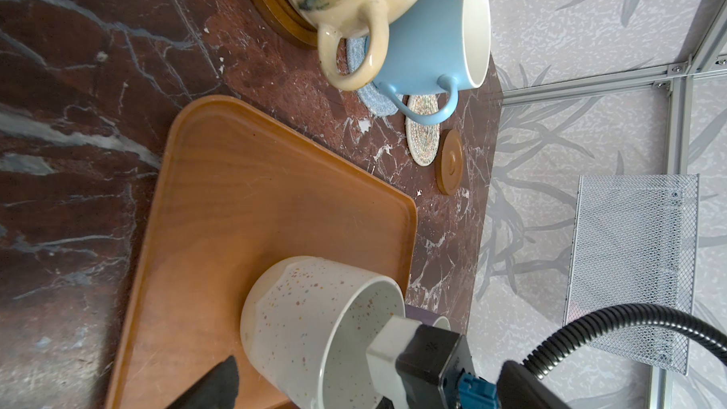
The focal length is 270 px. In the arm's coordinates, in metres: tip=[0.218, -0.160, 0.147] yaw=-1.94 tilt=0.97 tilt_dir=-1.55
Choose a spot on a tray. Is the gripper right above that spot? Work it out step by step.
Tray: at (260, 198)
Where the gripper would land: (194, 287)
Gap right in the picture: about 0.050 m
Gap up in the picture: about 0.051 m
Picture right, in the arm's axes = (cos(yaw), sin(yaw)) = (cos(-1.94), sin(-1.94)) = (-0.361, -0.933)
Picture up, in the arm's axes = (-sin(yaw), cos(yaw)) = (0.933, -0.361)
Move = gap right * picture right + gap up * picture up = 0.050 * (-0.361, -0.933) + 0.051 * (0.933, -0.361) = (0.030, -0.065) m
Goal = tip + move = (0.218, -0.160) + (0.030, -0.065) = (0.248, -0.225) m
Distance to move = sqrt(0.030^2 + (-0.065)^2) = 0.072 m
Lined up (within 0.02 m)? 0.072 >= 0.02, so no
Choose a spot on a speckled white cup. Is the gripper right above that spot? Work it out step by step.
Speckled white cup: at (318, 307)
Where the gripper would land: (194, 287)
Gap right in the picture: about 0.037 m
Gap up in the picture: about -0.006 m
Picture right, in the arm's axes = (cos(yaw), sin(yaw)) = (cos(-1.94), sin(-1.94)) = (-0.361, -0.933)
Picture up, in the arm's axes = (-sin(yaw), cos(yaw)) = (0.933, -0.361)
Move = gap right * picture right + gap up * picture up = 0.037 * (-0.361, -0.933) + (-0.006) * (0.933, -0.361) = (-0.019, -0.032) m
Goal = tip + move = (0.218, -0.160) + (-0.019, -0.032) = (0.199, -0.192) m
Distance to move = sqrt((-0.019)^2 + (-0.032)^2) = 0.037 m
Lined up (within 0.02 m)? 0.037 >= 0.02, so no
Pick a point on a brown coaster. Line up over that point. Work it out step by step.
Brown coaster: at (449, 162)
Where the gripper would land: (194, 287)
Gap right in the picture: about 0.420 m
Gap up in the picture: about 0.092 m
Picture right, in the arm's axes = (cos(yaw), sin(yaw)) = (cos(-1.94), sin(-1.94)) = (-0.361, -0.933)
Picture up, in the arm's axes = (-sin(yaw), cos(yaw)) = (0.933, -0.361)
Move = gap right * picture right + gap up * picture up = 0.420 * (-0.361, -0.933) + 0.092 * (0.933, -0.361) = (-0.066, -0.425) m
Goal = tip + move = (0.218, -0.160) + (-0.066, -0.425) = (0.152, -0.585) m
Distance to move = sqrt((-0.066)^2 + (-0.425)^2) = 0.430 m
Lined up to begin with (within 0.02 m)? 0.430 >= 0.02, so no
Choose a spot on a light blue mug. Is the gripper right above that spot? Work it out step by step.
Light blue mug: at (438, 53)
Where the gripper would land: (194, 287)
Gap right in the picture: about 0.163 m
Gap up in the picture: about 0.161 m
Picture right, in the arm's axes = (cos(yaw), sin(yaw)) = (cos(-1.94), sin(-1.94)) = (-0.361, -0.933)
Picture up, in the arm's axes = (-sin(yaw), cos(yaw)) = (0.933, -0.361)
Move = gap right * picture right + gap up * picture up = 0.163 * (-0.361, -0.933) + 0.161 * (0.933, -0.361) = (0.091, -0.210) m
Goal = tip + move = (0.218, -0.160) + (0.091, -0.210) = (0.309, -0.370) m
Distance to move = sqrt(0.091^2 + (-0.210)^2) = 0.229 m
Lined up (within 0.02 m)? 0.229 >= 0.02, so no
